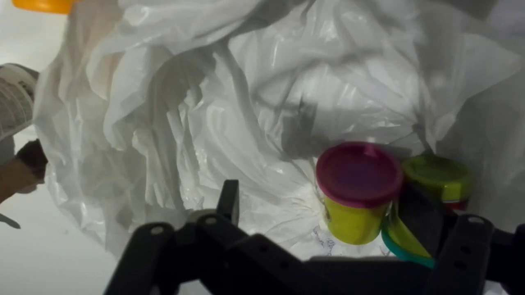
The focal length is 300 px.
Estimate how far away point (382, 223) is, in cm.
19.8
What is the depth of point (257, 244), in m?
0.09
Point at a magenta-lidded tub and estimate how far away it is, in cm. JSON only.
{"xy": [357, 194], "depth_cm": 17.5}
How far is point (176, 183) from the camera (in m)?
0.24
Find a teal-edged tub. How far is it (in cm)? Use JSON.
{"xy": [405, 242], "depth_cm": 18.7}
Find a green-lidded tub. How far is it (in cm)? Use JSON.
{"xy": [443, 177], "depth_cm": 17.6}
